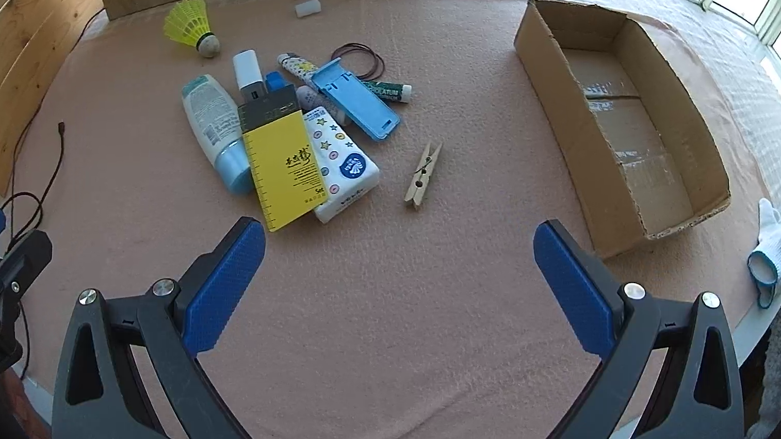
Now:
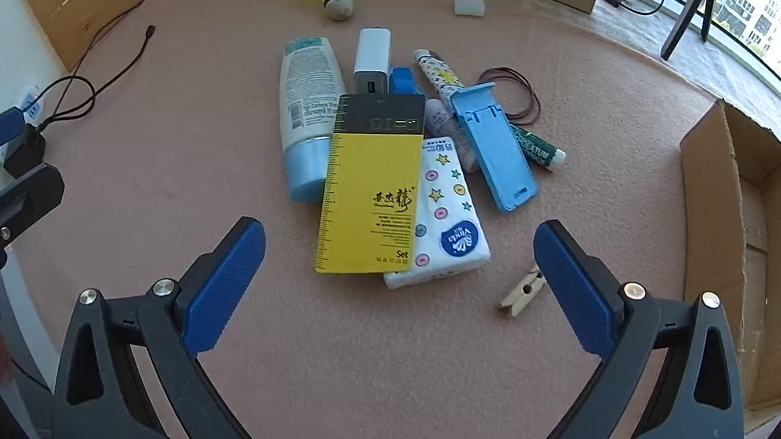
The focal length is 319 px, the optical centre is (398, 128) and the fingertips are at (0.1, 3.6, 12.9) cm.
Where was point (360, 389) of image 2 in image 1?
[342, 305]
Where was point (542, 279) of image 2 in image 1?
[427, 173]
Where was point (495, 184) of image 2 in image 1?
[365, 125]
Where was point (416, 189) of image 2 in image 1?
[310, 146]
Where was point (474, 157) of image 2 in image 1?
[344, 114]
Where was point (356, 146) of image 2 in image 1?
[260, 136]
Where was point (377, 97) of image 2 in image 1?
[262, 99]
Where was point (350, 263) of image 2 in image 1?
[290, 214]
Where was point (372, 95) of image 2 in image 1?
[258, 99]
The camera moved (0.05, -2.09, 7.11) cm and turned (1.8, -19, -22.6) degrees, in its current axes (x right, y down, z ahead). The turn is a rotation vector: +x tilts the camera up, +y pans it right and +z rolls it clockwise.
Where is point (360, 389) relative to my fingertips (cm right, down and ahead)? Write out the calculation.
In image 1: (342, 305)
Lens distortion: too large to triangulate
Depth by eye ≈ 12.3 cm
Right of the camera ≈ -1.9 cm
Down from the camera ≈ 13.5 cm
From the fingertips = (right, down, depth) - fingertips = (-1.9, 13.5, 12.3) - (0.1, 3.6, 12.9) = (-2.0, 9.9, -0.6) cm
Between the fingers? no
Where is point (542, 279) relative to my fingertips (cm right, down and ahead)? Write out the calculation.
In image 1: (427, 173)
Lens distortion: too large to triangulate
Depth by eye ≈ 14.9 cm
Right of the camera ≈ 8.0 cm
Down from the camera ≈ 8.4 cm
From the fingertips = (right, down, depth) - fingertips = (8.0, 8.4, 14.9) - (0.1, 3.6, 12.9) = (7.9, 4.8, 2.0) cm
Between the fingers? no
